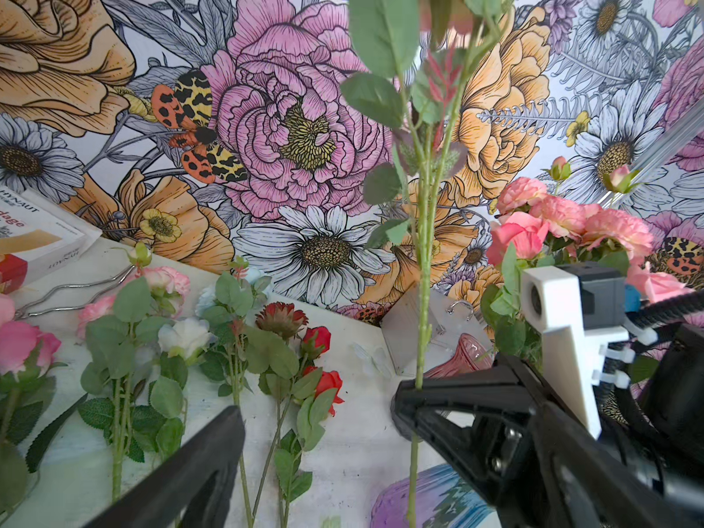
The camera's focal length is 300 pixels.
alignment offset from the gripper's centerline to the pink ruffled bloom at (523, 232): 162 millimeters to the right, then 53 millimeters down
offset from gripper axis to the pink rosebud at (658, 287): 259 millimeters to the right, then 68 millimeters down
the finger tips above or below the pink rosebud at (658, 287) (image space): below
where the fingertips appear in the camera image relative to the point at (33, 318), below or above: below
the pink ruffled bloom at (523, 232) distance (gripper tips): 326 millimeters
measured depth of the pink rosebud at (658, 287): 288 millimeters
